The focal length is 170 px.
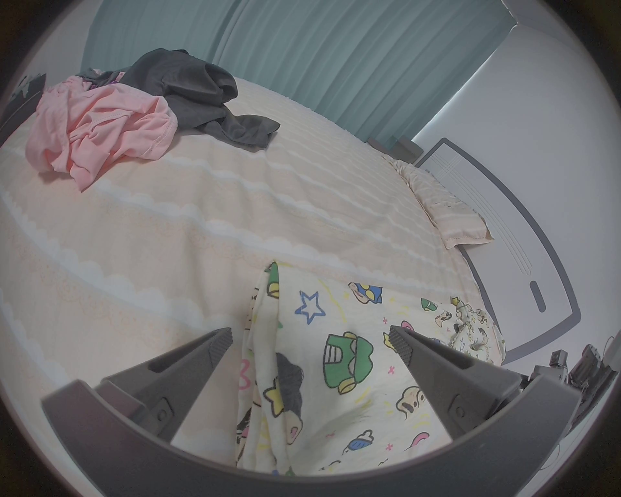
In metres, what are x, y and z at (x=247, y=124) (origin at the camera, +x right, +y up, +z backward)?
(-0.111, 0.220, -0.245)

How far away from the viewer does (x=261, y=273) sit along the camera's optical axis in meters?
0.132

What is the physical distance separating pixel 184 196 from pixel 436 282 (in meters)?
0.453

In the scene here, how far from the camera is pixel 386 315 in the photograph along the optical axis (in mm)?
170

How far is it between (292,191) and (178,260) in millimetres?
160

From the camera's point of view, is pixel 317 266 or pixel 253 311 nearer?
pixel 253 311

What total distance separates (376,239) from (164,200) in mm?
281

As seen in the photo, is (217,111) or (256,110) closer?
(217,111)

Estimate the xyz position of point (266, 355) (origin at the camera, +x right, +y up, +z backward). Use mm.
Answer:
(-28, -68, -94)

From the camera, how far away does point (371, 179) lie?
18.44 inches

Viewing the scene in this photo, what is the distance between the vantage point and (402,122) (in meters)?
1.189

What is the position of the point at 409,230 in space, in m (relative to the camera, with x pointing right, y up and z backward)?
(0.254, 0.047, -0.388)

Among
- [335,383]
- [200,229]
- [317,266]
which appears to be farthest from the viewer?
[317,266]

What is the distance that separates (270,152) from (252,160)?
0.192ft

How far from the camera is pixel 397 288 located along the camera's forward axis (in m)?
0.218

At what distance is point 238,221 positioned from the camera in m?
0.148

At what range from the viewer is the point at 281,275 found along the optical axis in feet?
0.427

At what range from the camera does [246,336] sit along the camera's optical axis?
0.334 ft

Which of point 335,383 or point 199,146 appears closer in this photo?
point 335,383

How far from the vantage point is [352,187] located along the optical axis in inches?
13.47

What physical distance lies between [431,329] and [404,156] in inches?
61.30

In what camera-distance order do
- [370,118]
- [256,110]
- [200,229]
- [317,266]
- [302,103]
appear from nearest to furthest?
1. [200,229]
2. [317,266]
3. [256,110]
4. [302,103]
5. [370,118]

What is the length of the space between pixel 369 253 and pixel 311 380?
0.176 m
